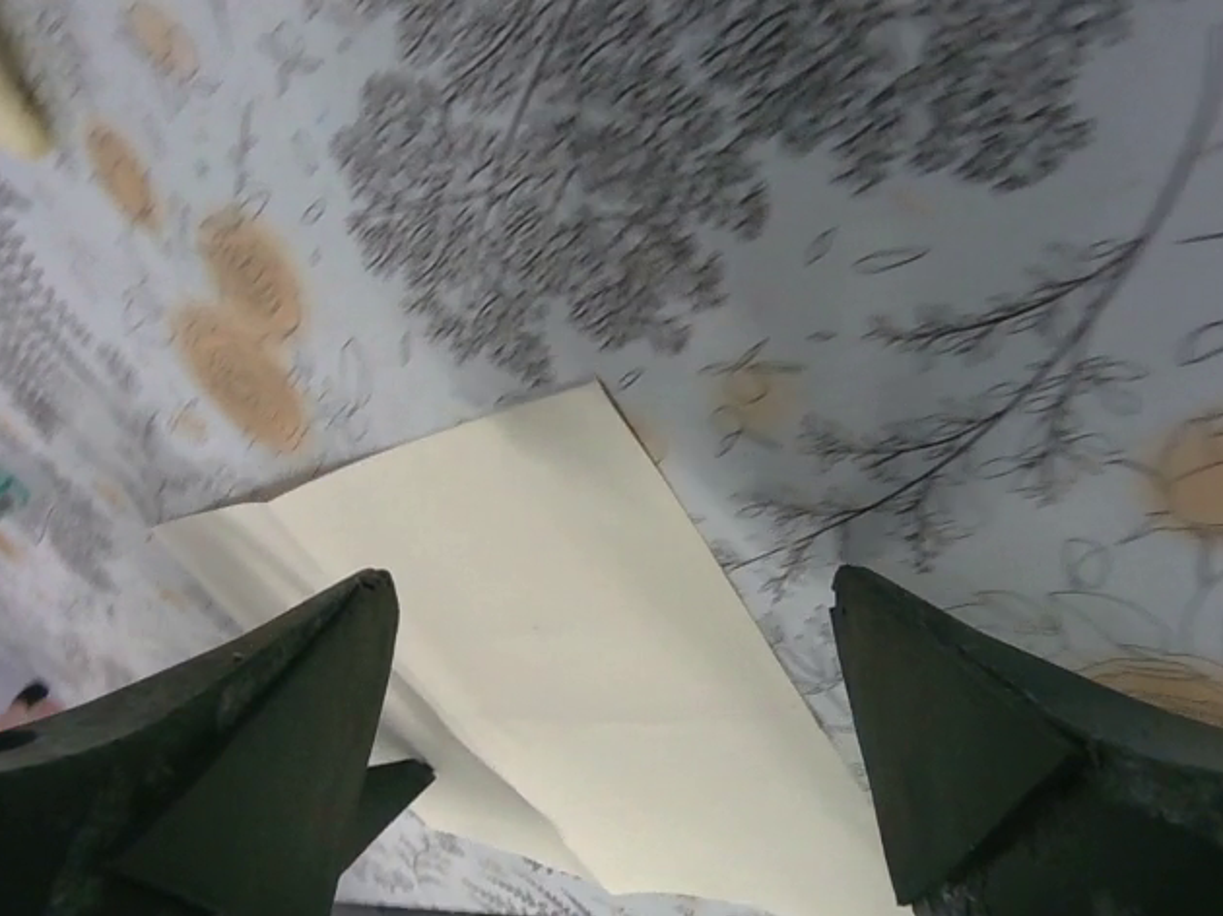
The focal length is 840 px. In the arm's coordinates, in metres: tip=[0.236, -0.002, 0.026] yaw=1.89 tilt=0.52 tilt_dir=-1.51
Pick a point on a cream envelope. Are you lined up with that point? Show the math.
Cream envelope: pixel (600, 713)
Where the gripper would land: (673, 495)
Error right in the image: about -0.019 m
Error up in the image: about -0.096 m
Image right, in the arm's axes = (cos(yaw), sin(yaw)) = (cos(1.89), sin(1.89)) = (-0.314, 0.949)
Image up, in the arm's axes = (-sin(yaw), cos(yaw)) = (-0.949, -0.314)
Move = error right * image right + error up * image up = -0.019 * (-0.314, 0.949) + (-0.096) * (-0.949, -0.314) = (0.097, 0.012) m
New position = tip + move = (0.236, -0.002) + (0.097, 0.012) = (0.333, 0.010) m
Distance to move = sqrt(0.097^2 + 0.012^2) = 0.098 m
Lined up (within 0.02 m)? 0.098 >= 0.02, so no
